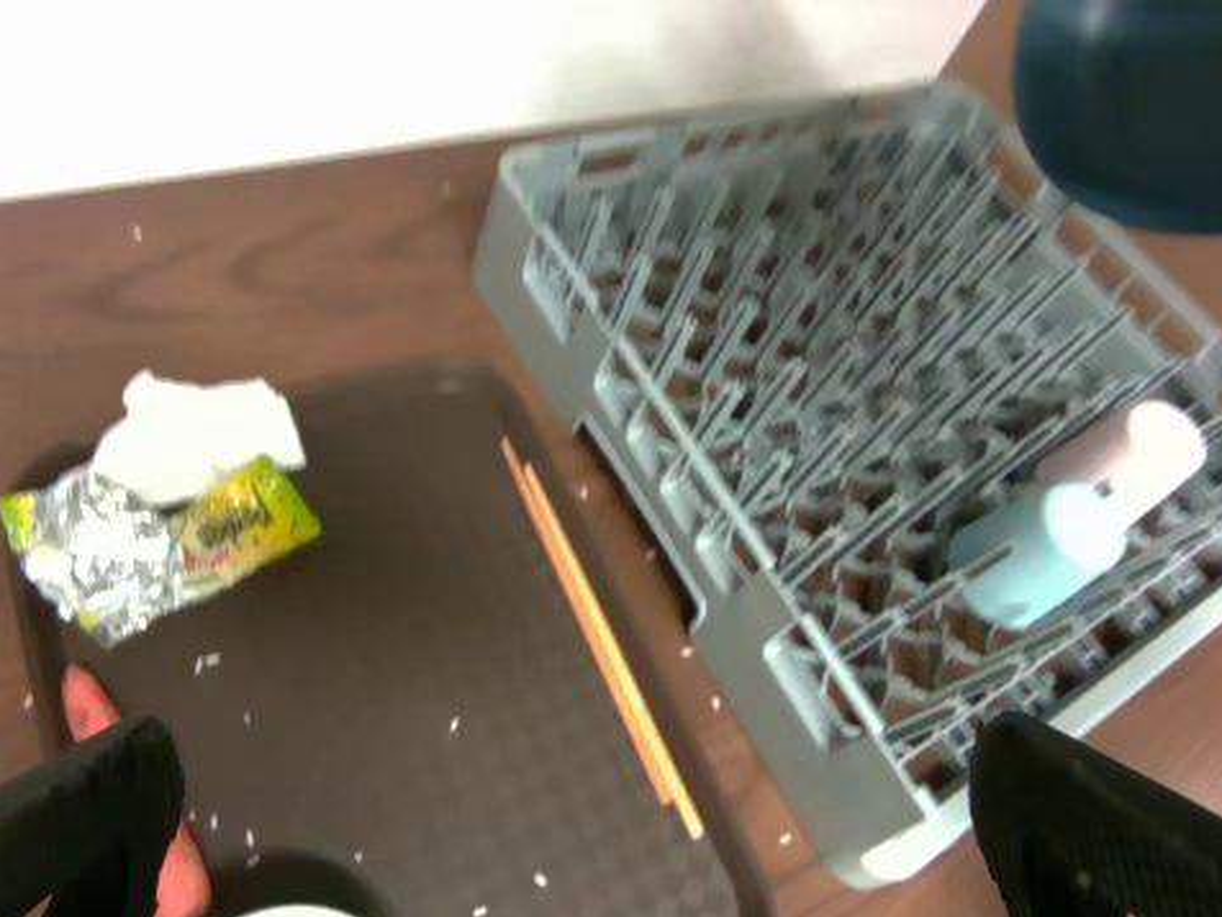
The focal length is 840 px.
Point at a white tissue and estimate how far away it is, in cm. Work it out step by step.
Location: (193, 432)
Edges: (195, 494), (202, 387)
Apparent span = √((202 − 195)² + (494 − 387)²) = 107 px
True span ≈ 6.2 cm
Depth = focal length × true span / apparent span = 840 × 6.2 / 107 = 48.7 cm
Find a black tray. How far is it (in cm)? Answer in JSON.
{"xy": [399, 630], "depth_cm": 46.5}
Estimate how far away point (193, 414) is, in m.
0.470
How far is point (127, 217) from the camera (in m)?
0.570
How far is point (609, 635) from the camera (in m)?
0.494
